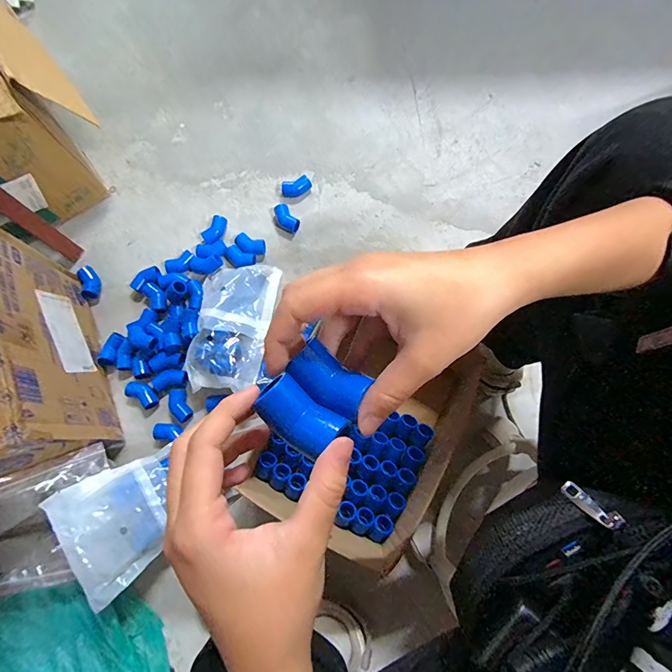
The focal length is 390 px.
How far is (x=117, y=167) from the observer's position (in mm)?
735

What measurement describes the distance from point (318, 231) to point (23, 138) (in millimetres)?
446

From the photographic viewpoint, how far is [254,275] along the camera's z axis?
25.78 inches

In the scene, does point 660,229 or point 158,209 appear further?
point 158,209

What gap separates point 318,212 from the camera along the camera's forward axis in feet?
2.335

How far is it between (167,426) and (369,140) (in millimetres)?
631

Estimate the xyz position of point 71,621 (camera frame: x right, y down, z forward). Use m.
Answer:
(-0.338, 0.364, 0.494)

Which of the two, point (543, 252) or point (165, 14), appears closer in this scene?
point (543, 252)

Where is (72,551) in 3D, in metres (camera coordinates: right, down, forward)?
(-0.326, 0.266, 0.478)

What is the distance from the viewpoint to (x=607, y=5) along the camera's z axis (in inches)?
33.41

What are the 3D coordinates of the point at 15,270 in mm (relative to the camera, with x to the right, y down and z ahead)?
(-431, -88, 521)

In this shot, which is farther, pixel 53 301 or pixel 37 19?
pixel 37 19

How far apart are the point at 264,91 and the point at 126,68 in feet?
0.932

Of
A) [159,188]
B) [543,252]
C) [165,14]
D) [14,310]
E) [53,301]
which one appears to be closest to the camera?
[543,252]

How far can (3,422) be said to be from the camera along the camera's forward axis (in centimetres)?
41.6

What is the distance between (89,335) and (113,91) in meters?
0.494

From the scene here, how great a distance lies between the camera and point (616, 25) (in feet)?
2.845

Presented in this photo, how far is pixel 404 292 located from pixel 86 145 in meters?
0.832

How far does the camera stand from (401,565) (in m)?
0.559

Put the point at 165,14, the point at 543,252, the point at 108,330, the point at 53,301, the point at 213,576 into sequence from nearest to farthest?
the point at 213,576, the point at 543,252, the point at 53,301, the point at 108,330, the point at 165,14

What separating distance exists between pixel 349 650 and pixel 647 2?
1.338 meters

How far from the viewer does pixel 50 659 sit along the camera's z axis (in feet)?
1.503

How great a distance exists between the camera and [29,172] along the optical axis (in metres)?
0.579
